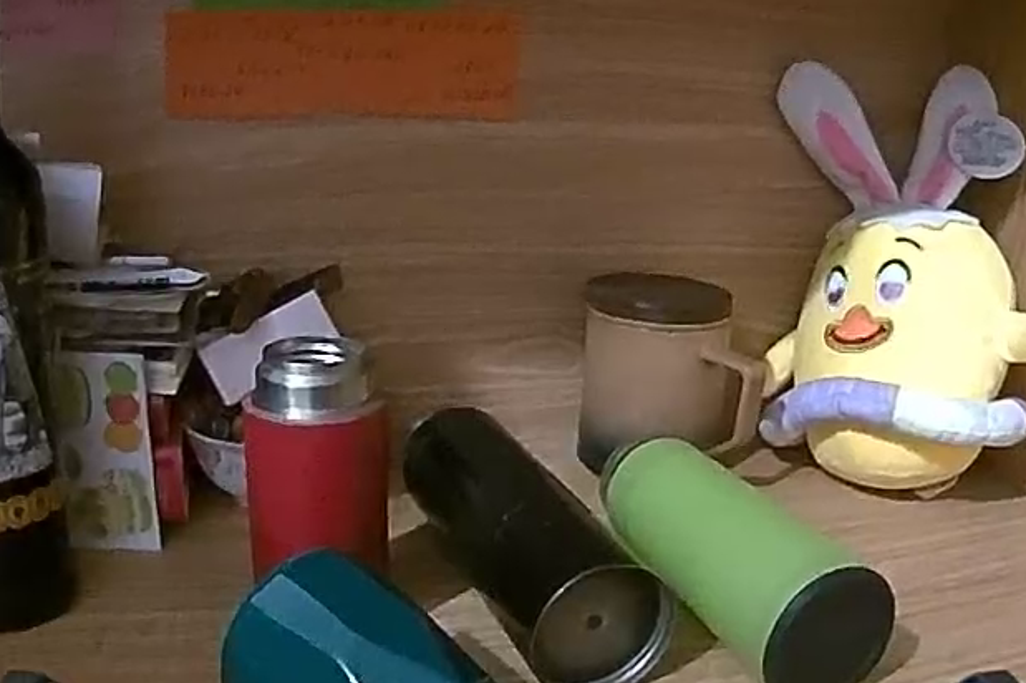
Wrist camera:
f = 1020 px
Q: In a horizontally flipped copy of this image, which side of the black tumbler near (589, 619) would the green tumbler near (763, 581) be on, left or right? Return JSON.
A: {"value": "left"}
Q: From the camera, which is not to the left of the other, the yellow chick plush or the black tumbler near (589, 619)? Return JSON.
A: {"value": "the yellow chick plush"}
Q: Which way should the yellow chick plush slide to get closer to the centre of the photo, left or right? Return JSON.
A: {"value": "left"}
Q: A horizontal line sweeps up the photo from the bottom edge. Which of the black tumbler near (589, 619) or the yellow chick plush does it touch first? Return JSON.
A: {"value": "the black tumbler"}
